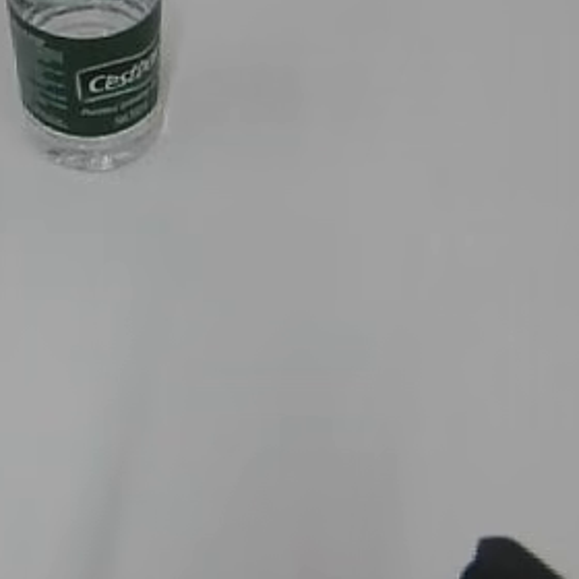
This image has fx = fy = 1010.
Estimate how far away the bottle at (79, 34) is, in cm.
39.6
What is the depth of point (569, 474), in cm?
38.8
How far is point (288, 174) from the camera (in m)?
0.454
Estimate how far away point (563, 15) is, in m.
0.514
